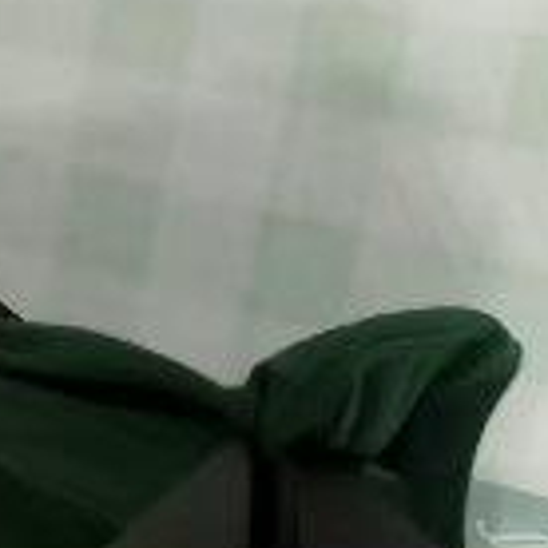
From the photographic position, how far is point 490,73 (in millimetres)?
324

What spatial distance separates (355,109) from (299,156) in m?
0.027

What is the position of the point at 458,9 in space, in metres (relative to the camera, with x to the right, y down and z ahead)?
(0.065, -0.094, 0.324)

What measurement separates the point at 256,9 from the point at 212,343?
0.418 feet

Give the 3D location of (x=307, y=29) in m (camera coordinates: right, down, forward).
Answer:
(0.012, -0.090, 0.336)

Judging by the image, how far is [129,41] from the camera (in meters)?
0.351

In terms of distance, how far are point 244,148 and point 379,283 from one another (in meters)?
0.072

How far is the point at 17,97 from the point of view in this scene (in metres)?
0.362

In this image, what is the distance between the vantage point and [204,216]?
35.0cm

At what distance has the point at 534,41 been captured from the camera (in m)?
0.319

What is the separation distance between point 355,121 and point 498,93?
5.1 cm

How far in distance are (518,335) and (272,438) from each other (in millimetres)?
169

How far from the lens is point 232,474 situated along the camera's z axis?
6.43 inches

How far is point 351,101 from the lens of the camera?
335 mm

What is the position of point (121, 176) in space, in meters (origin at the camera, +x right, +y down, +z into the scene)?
(-0.060, -0.038, 0.356)

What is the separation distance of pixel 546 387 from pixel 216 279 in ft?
0.418

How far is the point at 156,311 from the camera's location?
357 mm

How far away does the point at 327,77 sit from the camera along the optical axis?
336 mm
